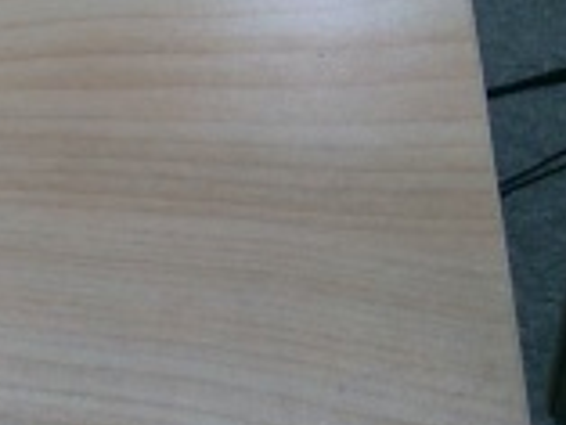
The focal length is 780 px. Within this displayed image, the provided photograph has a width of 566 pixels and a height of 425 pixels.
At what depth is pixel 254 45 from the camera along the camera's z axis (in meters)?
0.169

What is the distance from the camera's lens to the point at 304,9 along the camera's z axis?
0.577 feet

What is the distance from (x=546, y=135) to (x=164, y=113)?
991mm

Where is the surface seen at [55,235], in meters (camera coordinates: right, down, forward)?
(-0.041, 0.004, 0.138)

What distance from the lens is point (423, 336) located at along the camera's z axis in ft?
0.442

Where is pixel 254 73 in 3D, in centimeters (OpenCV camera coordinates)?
(-0.6, -2.8, 16.4)

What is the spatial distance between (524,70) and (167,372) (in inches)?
42.92

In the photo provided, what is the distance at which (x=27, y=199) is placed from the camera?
0.141 m

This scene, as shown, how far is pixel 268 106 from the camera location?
15.9 centimetres

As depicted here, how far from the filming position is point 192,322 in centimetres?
13.1

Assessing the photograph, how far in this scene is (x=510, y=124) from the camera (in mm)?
1093

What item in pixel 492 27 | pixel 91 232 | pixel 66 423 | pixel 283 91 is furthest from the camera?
pixel 492 27

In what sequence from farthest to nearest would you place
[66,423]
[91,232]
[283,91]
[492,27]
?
[492,27] → [283,91] → [91,232] → [66,423]

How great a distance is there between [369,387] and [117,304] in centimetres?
4.3

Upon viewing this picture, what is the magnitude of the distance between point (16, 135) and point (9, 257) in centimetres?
2.8

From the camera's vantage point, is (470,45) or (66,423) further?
(470,45)

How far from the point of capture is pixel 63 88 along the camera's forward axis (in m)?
0.157

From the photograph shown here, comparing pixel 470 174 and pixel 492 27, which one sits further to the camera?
pixel 492 27

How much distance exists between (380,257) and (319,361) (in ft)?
0.076

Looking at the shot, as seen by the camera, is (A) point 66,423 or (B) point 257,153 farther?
(B) point 257,153

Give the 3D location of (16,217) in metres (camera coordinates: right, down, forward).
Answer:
(-0.049, 0.001, 0.139)

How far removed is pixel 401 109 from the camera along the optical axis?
0.162 metres

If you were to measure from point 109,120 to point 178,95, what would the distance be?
15 mm
